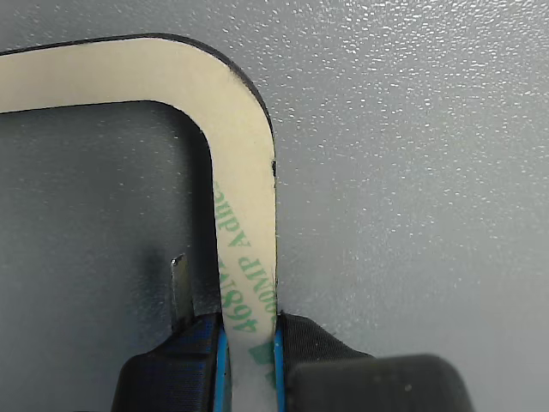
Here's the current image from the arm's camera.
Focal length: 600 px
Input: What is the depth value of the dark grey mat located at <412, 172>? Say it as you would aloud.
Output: Twelve centimetres.
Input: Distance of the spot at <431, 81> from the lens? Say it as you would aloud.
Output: Eleven centimetres.
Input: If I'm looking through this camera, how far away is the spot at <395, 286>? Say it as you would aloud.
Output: Fourteen centimetres.
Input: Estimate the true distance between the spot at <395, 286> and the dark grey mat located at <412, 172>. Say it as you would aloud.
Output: Three centimetres.
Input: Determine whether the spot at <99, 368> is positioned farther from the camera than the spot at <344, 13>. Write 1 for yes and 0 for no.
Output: 1
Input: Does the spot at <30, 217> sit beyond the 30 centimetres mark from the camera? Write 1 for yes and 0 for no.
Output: 0
